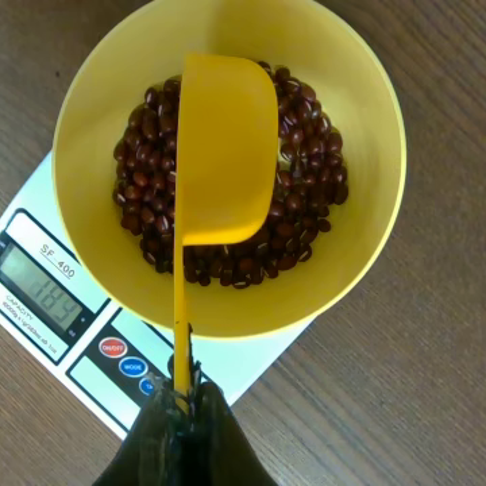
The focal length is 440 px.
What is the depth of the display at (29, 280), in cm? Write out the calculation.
Physical size ≈ 5.1 cm
Edges: (2, 256), (72, 320)
Size in the image = √((72 − 2)² + (320 − 256)²) = 95 px
Distance from the camera = focal length × physical size ÷ size in the image = 440 × 5.1 ÷ 95 = 23.6 cm
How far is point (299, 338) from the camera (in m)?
0.230
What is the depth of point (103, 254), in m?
0.168
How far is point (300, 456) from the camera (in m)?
0.233
